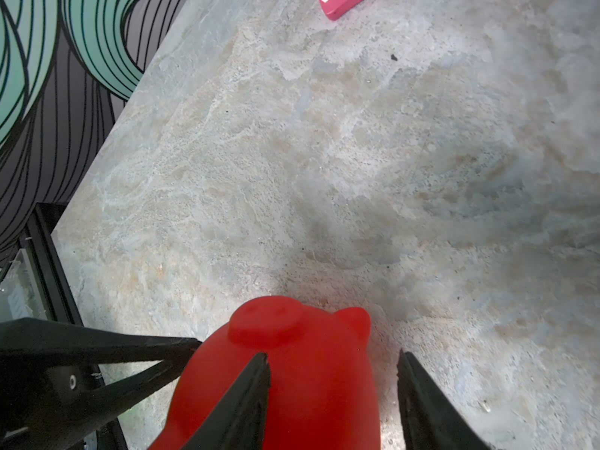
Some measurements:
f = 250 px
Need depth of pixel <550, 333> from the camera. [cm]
12.5 cm.
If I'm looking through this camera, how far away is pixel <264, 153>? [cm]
23.1 cm.
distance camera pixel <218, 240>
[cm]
24.9 cm.
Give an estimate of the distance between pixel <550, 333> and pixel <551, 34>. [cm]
16.4 cm.
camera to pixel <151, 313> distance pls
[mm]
286 mm.
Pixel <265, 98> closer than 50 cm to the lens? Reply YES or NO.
YES.
